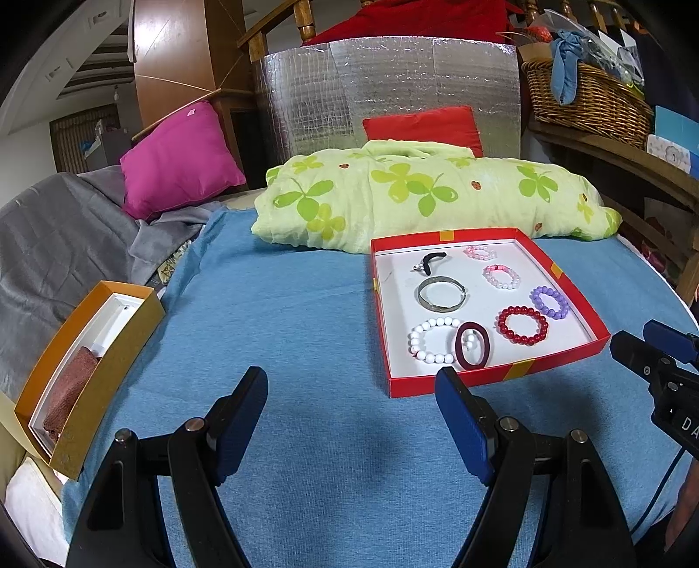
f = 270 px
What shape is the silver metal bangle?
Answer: It is a round, open ring.
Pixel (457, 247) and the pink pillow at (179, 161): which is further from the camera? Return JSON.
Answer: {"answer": "pink pillow at (179, 161)"}
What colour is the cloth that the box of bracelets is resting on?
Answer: Blue
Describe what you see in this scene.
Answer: A bed-like surface covered with cloth has a shallow box of bracelets and bangles on it, with a second, narrower box off to the left. Pillows, a flower-patterned bundle of fabric and a wicker basket are further back. Black gripper arms reach in from the bottom and right edges.
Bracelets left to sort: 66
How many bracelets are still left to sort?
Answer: 66 bracelets
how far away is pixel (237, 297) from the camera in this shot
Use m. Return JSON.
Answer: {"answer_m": 0.408}
